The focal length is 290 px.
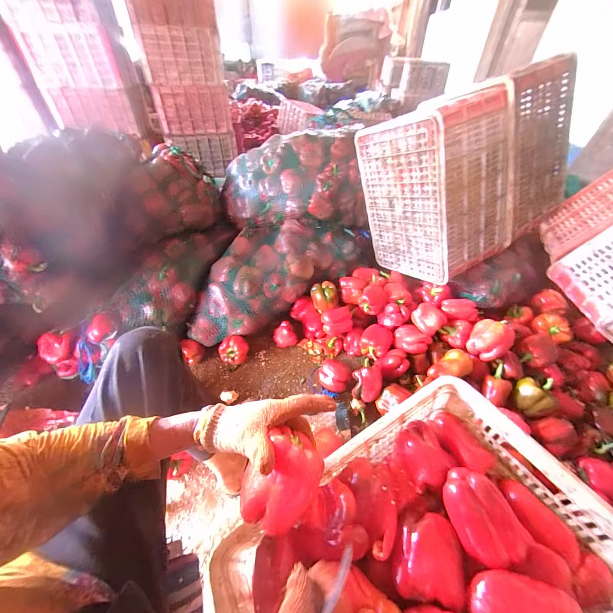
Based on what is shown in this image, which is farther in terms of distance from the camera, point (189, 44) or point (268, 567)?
point (189, 44)

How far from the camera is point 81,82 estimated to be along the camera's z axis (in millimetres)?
1673

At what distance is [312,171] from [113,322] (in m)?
0.85

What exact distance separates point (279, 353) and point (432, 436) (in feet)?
1.95

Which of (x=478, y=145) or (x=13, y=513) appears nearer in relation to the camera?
(x=13, y=513)

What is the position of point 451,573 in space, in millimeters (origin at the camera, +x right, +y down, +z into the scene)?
(203, 375, 403)

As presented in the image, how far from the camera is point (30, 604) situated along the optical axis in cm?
25.8

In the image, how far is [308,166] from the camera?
1.10 metres

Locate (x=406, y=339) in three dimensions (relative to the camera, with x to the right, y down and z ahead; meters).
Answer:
(0.315, 0.105, 0.905)

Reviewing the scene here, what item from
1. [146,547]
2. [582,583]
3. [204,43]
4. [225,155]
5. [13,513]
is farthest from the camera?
[225,155]

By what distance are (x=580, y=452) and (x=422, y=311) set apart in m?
0.53

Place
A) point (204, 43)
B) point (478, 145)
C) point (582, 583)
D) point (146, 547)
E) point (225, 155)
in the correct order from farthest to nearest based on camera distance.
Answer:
point (225, 155) > point (204, 43) > point (478, 145) > point (582, 583) > point (146, 547)

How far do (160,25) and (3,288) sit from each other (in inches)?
70.17

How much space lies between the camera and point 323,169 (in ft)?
3.53

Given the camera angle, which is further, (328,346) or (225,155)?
(225,155)

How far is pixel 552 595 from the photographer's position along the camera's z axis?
0.37m

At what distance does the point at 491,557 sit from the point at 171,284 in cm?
95.6

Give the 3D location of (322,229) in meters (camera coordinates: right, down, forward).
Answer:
(0.062, -0.307, 1.141)

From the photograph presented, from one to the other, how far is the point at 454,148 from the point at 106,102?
2.06 metres

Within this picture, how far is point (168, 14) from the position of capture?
1554mm

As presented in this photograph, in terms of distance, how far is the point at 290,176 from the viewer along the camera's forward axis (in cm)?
111.1

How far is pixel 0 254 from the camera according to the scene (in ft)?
2.32

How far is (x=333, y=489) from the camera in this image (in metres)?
0.47
